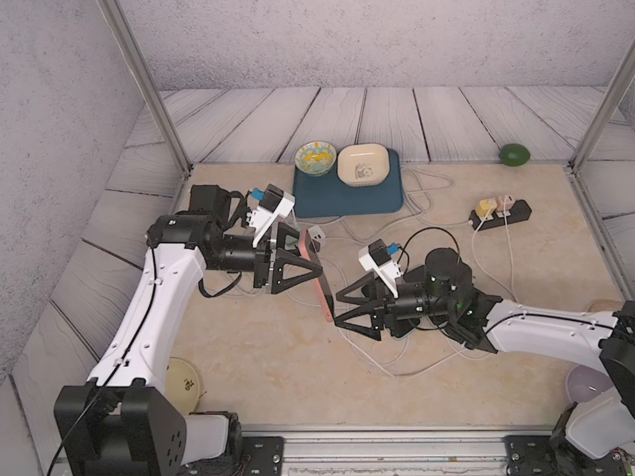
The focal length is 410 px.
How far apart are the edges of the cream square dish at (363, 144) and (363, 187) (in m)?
0.138
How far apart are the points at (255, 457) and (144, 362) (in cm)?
44.1
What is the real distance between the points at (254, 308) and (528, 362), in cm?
60.4
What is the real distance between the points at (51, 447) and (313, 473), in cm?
47.3
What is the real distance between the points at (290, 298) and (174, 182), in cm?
56.0
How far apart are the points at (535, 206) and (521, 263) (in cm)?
19.4
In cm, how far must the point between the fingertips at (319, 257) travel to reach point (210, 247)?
17.6
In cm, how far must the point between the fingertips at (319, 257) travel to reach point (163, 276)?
24.3
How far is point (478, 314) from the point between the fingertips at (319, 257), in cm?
26.3
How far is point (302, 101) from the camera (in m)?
1.110
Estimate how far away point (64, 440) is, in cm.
39.6
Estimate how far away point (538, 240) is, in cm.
106.1
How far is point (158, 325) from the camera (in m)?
0.453
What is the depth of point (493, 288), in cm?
97.3
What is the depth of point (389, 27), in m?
0.957
